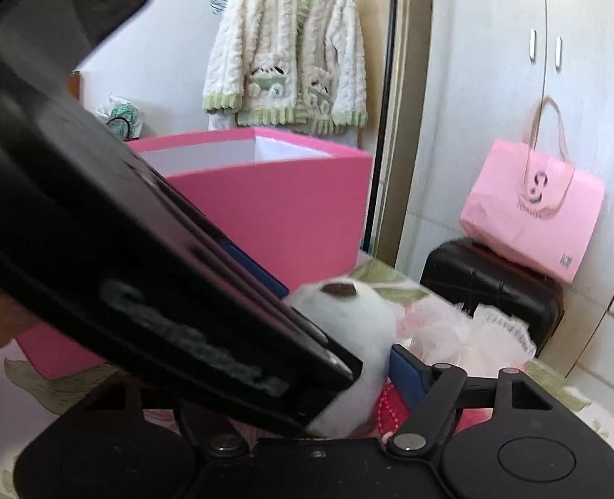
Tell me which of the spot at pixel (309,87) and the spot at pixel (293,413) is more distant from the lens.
the spot at pixel (309,87)
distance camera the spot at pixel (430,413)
6.3 centimetres
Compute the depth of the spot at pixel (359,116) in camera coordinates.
98.4 centimetres
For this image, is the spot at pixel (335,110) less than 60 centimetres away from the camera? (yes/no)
no
